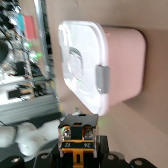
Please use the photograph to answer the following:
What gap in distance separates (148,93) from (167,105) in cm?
6.5

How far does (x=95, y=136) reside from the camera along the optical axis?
11.8 cm

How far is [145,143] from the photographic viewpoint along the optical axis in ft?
1.587

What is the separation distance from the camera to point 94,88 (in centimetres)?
39.8

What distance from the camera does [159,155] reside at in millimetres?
434

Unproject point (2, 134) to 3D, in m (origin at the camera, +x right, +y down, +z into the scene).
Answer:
(-0.423, 0.262, 0.858)

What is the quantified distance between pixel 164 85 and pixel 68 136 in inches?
13.03

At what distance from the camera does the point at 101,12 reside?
58.6 centimetres

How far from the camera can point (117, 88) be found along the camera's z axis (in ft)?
1.294

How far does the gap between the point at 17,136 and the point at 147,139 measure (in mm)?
708

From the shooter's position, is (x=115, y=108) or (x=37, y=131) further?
(x=37, y=131)

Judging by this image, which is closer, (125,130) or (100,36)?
(100,36)

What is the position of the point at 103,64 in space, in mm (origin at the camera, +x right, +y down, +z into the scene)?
(41, -41, 344)

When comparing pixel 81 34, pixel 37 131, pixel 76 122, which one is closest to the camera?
pixel 76 122

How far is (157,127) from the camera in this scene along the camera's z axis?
42.4 centimetres

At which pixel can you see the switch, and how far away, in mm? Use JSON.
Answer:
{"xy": [78, 143], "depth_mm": 118}

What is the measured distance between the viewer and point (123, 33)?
37.5 centimetres

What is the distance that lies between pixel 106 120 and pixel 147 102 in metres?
0.308
